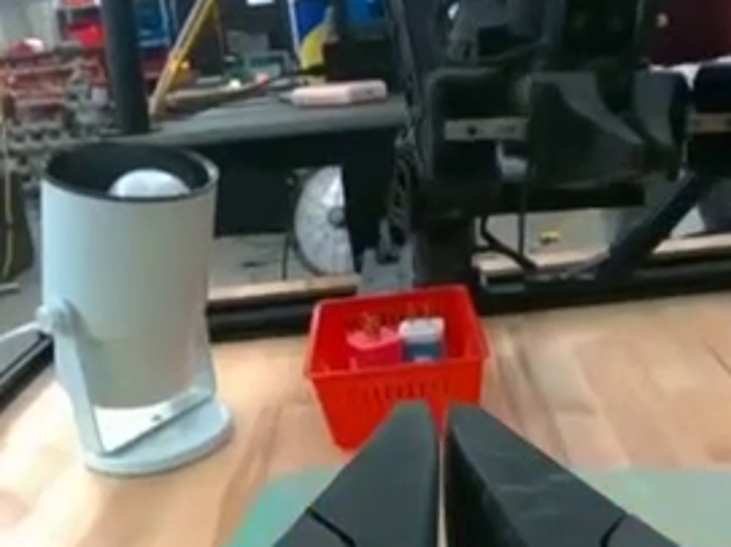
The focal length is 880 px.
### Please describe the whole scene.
Dark gripper fingers reach over a wooden tabletop, where a white cylindrical lamp stands to the left of a small basket with items in it. Behind the table are black frames and equipment in what looks like a cluttered workshop.

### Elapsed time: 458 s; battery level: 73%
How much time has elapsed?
458 s

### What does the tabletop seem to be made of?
It seems to be made of light-coloured wood.

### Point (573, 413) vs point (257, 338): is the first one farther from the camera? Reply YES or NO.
NO

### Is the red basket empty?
No, there are a few small items inside it.

